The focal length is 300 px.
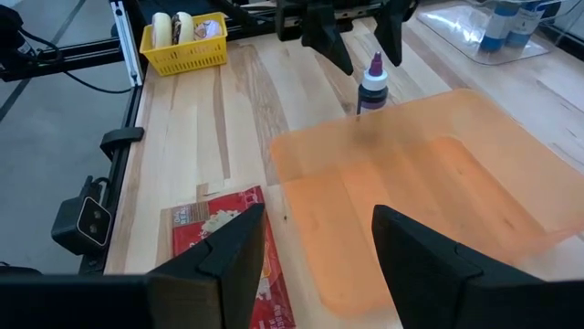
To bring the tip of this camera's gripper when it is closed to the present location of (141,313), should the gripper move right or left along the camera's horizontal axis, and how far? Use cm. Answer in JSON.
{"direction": "left", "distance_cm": 2.9}

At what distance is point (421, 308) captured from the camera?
0.239ft

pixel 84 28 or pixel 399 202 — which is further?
pixel 84 28

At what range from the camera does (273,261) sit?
0.937ft

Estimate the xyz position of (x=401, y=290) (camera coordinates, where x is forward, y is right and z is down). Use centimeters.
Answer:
(8.3, 3.1, 3.5)

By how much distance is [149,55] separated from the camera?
0.514 metres

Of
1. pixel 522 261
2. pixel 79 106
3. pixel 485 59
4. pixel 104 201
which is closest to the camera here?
pixel 522 261

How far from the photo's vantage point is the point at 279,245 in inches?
12.26

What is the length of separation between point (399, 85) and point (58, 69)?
2.217 ft

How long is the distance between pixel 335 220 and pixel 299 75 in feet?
0.970

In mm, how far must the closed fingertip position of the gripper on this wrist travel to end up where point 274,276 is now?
189

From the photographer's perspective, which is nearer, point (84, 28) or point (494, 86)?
point (494, 86)

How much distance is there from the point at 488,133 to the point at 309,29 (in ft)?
0.805

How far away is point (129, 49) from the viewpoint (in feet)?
1.770

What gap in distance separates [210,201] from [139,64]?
364mm

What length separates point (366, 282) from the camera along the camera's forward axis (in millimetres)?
279

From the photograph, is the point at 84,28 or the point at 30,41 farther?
the point at 84,28

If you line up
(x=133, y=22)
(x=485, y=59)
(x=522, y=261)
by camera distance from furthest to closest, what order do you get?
1. (x=133, y=22)
2. (x=485, y=59)
3. (x=522, y=261)

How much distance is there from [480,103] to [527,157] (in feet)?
0.262

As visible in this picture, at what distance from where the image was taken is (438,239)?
7.5cm

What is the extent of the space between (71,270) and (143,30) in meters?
1.178

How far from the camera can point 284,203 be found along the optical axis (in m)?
0.346

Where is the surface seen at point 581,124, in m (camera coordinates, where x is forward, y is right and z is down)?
(0.388, 0.385, -0.056)

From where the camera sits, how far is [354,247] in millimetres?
303

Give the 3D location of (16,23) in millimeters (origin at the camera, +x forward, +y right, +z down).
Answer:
(566, -530, -276)

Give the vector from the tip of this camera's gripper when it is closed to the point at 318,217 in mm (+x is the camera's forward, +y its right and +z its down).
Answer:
(220, 19, 39)

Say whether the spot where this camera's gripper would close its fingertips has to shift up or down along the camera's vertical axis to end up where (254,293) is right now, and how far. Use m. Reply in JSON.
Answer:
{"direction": "down", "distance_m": 0.020}
